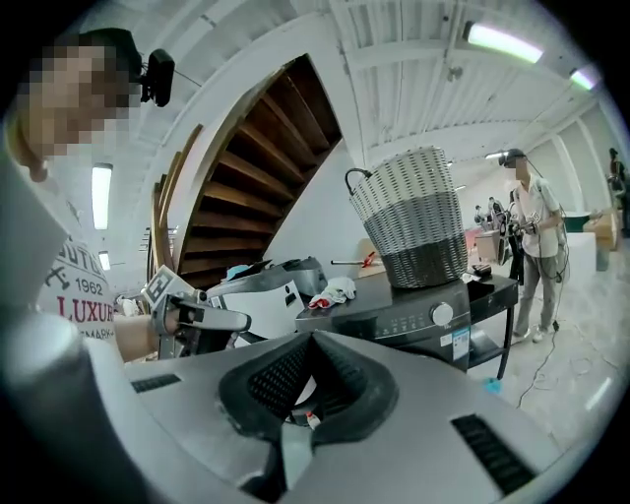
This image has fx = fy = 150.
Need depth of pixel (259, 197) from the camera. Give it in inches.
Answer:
Approx. 62 in
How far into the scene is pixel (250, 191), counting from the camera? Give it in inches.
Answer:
Approx. 55 in
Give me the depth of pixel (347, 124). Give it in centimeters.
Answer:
Approx. 131 cm
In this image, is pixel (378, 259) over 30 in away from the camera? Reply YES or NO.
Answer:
YES
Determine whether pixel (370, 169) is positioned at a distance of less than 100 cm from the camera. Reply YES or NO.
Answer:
YES
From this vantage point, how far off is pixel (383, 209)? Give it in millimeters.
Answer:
Approx. 449 mm
